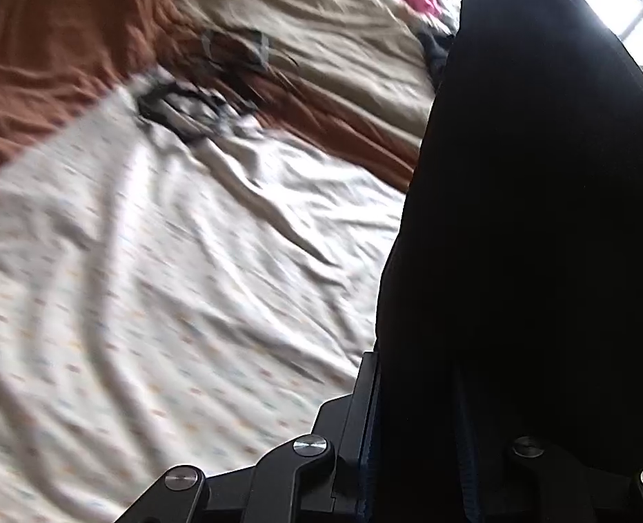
- Could you estimate how far the flowered sheet at (102,293) is from the camera?
- about 14.9 in
